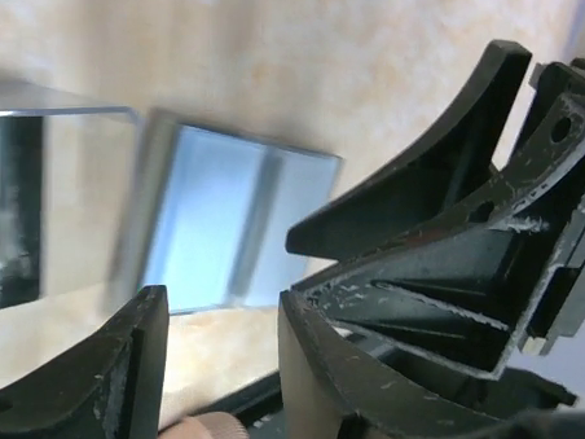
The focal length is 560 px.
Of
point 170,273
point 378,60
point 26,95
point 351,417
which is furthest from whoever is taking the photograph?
point 378,60

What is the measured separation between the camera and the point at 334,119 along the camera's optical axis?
36.8 cm

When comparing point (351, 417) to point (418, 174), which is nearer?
point (351, 417)

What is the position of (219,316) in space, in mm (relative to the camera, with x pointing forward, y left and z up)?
(336, 45, -59)

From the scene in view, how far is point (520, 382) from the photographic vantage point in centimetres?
50.9

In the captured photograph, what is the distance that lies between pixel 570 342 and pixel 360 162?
0.546 meters

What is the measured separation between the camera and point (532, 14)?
22.81 inches

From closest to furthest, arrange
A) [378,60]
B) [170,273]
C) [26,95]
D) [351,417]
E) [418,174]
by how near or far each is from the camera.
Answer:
[351,417]
[26,95]
[418,174]
[170,273]
[378,60]

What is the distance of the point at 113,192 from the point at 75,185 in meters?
0.020

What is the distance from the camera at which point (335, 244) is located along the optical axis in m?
0.258

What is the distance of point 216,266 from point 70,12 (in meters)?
0.148

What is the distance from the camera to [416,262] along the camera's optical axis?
0.204m

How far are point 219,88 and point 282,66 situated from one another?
49 millimetres

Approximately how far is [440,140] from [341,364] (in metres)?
0.159

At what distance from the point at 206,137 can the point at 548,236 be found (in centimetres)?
15.3

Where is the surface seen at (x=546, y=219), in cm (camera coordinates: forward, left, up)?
(18.8, -7.9, 0.0)

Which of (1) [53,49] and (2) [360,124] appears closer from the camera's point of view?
(1) [53,49]

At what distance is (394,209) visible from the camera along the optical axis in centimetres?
25.0

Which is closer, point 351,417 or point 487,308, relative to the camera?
point 351,417

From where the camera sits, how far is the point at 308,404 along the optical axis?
91 millimetres

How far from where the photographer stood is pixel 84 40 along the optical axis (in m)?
0.216

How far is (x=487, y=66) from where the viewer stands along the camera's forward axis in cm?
23.1

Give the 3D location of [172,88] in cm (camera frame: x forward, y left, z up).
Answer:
(25.8, 5.7, 6.1)
